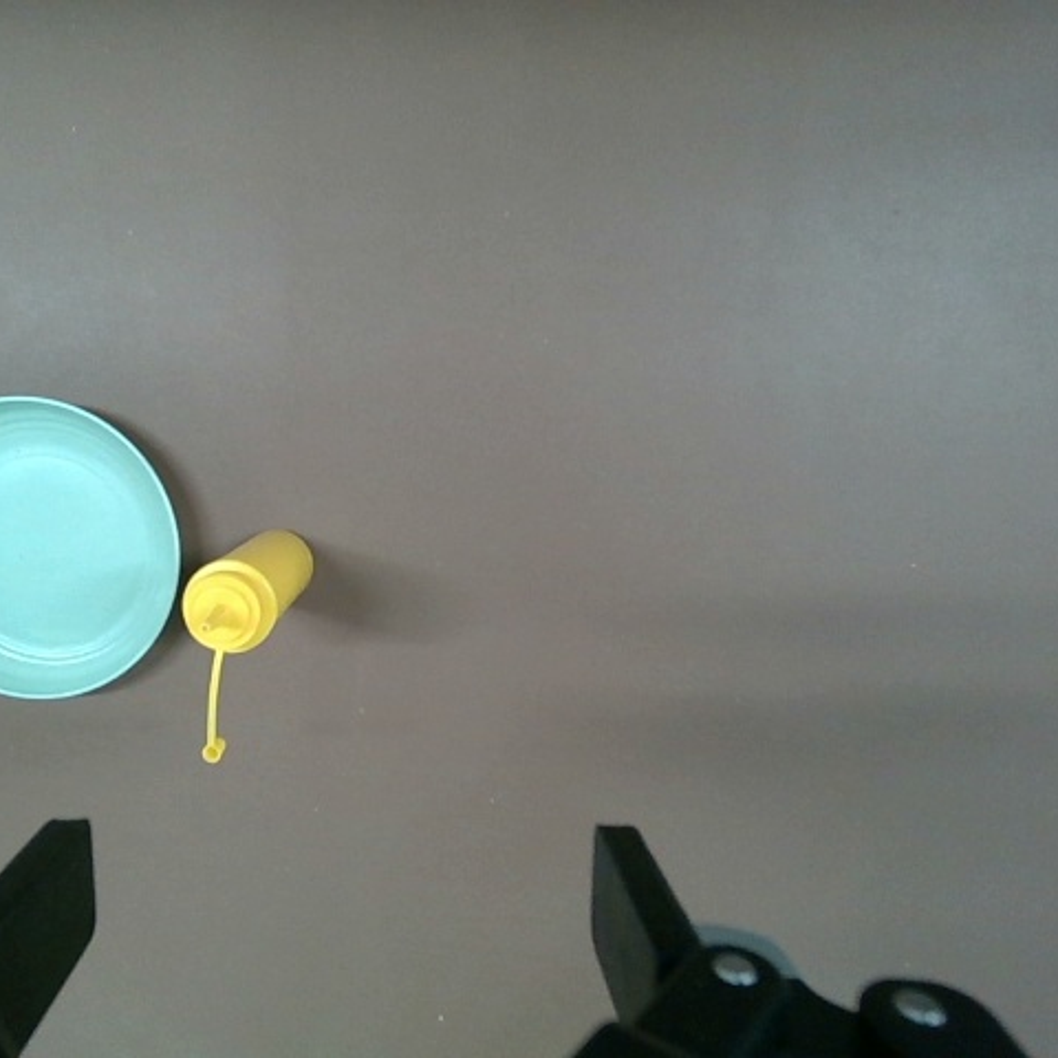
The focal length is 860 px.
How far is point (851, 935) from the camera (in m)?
0.581
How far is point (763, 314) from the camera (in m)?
0.524
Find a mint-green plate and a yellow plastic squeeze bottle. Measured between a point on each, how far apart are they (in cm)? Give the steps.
Mint-green plate: at (31, 541), depth: about 56.6 cm
Yellow plastic squeeze bottle: at (241, 594), depth: about 41.5 cm
Offset in the image plane: about 17.1 cm
Depth offset = 56.6 - 41.5 = 15.1 cm
Distance = sqrt(offset in the image plane^2 + depth offset^2) = sqrt(17.1^2 + 15.1^2) = 22.8 cm
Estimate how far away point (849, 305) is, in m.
0.521
